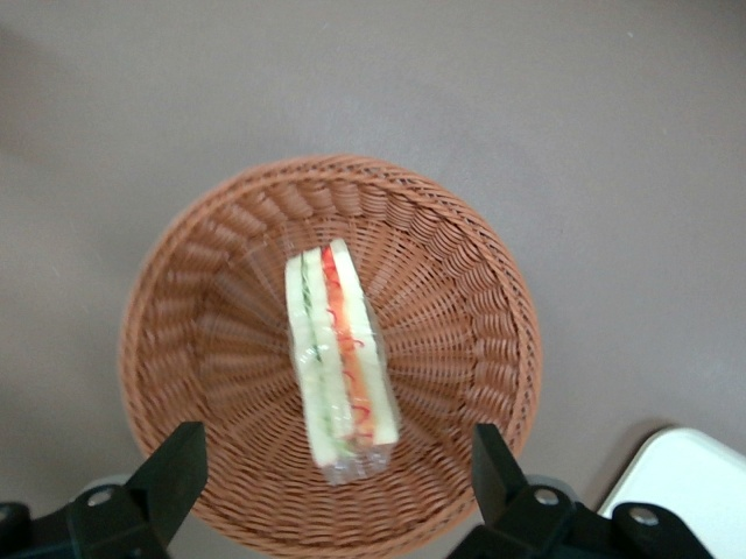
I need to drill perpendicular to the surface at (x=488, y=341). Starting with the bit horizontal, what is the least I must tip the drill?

25°

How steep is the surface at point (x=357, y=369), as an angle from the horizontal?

38°

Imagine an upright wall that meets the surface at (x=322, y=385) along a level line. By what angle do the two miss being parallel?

49°

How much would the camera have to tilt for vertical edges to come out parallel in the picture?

85°

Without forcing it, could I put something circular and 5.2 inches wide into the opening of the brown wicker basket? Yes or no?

yes

